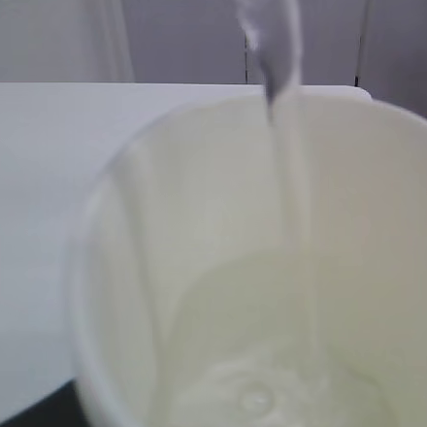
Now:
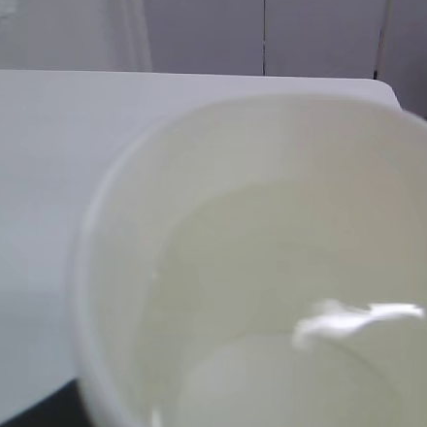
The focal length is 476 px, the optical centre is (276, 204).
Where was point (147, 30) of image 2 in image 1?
[127, 40]
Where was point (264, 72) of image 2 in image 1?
[247, 80]
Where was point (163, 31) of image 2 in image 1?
[144, 41]
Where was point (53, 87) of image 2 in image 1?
[31, 99]
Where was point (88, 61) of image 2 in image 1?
[68, 72]
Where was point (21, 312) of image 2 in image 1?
[0, 327]
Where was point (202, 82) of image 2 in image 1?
[182, 91]
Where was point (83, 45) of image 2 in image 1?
[63, 56]
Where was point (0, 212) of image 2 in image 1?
out of view
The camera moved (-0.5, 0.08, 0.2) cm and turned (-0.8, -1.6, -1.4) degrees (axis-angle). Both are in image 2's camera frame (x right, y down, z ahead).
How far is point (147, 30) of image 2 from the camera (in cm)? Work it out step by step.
Same point in image 1: (127, 40)
Lens distortion: small
With the camera's turn undone = (127, 40) rotated by (0.8, 1.6, 1.4) degrees = (145, 30)
Disparity in x = 145 - 147 = -2 px, too small to triangulate
Depth by eye: about 144.1 cm
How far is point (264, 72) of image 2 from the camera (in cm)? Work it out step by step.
Same point in image 1: (247, 80)
Lens distortion: small
With the camera's turn undone = (247, 80) rotated by (0.8, 1.6, 1.4) degrees = (263, 73)
Disparity in x = 263 - 264 = -1 px, too small to triangulate
Depth by eye: about 156.7 cm
